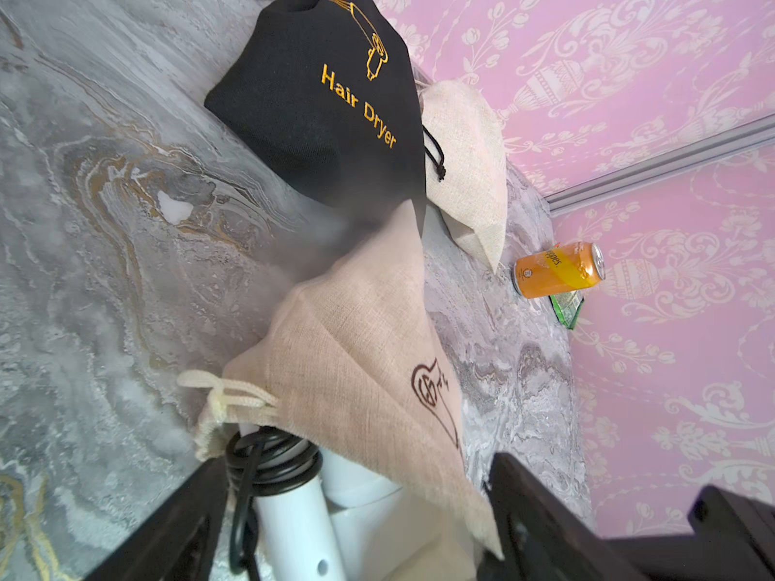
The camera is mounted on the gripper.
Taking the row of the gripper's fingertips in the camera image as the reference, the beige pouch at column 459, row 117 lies above it.
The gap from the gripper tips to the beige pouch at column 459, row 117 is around 39.0cm.
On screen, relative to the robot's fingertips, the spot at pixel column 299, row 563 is lower.
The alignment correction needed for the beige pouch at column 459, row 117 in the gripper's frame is 11.6cm to the right and 7.9cm up.
